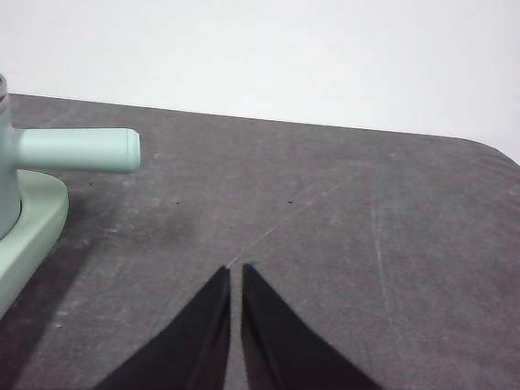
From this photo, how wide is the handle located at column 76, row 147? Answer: roughly 0.028 m
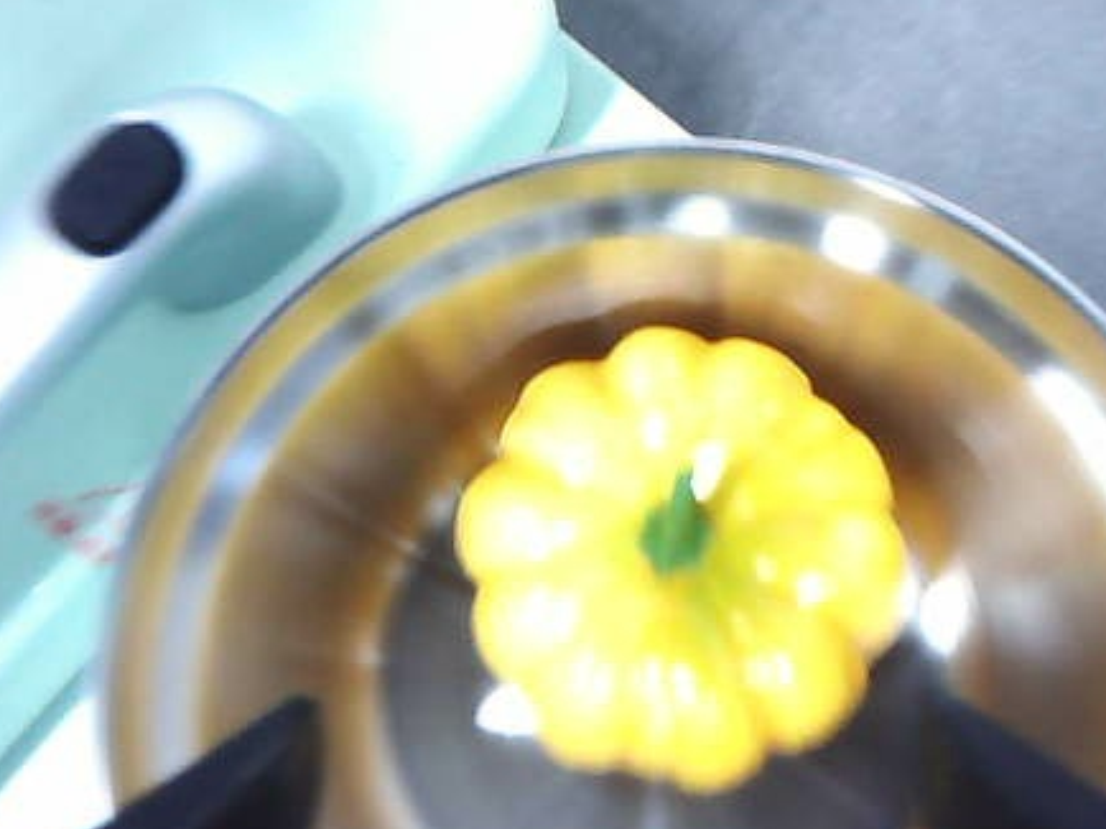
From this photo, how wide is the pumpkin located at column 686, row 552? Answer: roughly 0.074 m
